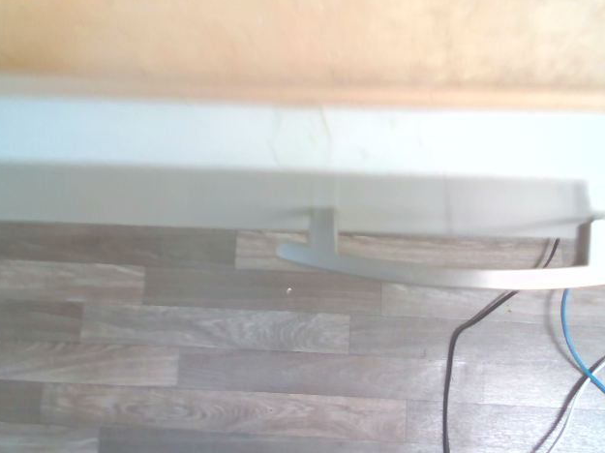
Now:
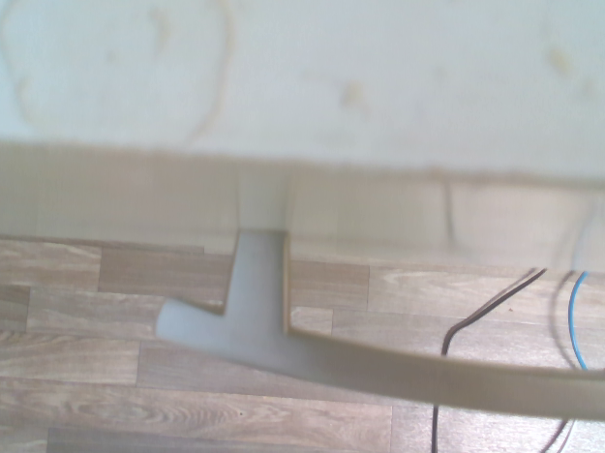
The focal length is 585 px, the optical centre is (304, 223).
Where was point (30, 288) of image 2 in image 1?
[83, 304]
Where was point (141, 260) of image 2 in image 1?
[179, 276]
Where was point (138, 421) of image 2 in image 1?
[180, 419]
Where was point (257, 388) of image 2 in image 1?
[284, 387]
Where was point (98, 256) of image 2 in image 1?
[142, 274]
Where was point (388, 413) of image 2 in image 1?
[403, 407]
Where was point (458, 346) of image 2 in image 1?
[463, 344]
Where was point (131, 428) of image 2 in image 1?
[173, 425]
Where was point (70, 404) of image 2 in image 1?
[119, 405]
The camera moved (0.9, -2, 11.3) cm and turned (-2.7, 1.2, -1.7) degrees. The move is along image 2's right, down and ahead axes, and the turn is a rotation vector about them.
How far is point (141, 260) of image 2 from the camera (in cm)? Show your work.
In image 1: (179, 276)
Lens distortion: small
Corrected for the turn = (179, 276) rotated by (2.7, -1.2, 1.7) degrees = (165, 245)
Disparity in x = 165 - 141 = 24 px
Pixels from centre = 165 - 304 = -139 px
Depth = (focal length * move right - pixels from centre * move ahead) / disparity = (585 * 0.9 - (-139) * 11.3) / 24 = (526.5 - (-1570.7)) / 24 = 2097.2 / 24 = 87.4 cm
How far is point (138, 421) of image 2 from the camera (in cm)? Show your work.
In image 1: (180, 419)
Lens distortion: small
Corrected for the turn = (180, 419) rotated by (2.7, -1.2, 1.7) degrees = (164, 386)
Disparity in y = 386 - 421 = -35 px
Pixels from centre = 386 - 223 = 163 px
Depth = (focal length * move down - pixels from centre * move ahead) / disparity = (585 * (-2) - 163 * 11.3) / (-35) = (-1170 - 1841.9) / (-35) = -3011.9 / (-35) = 86.1 cm
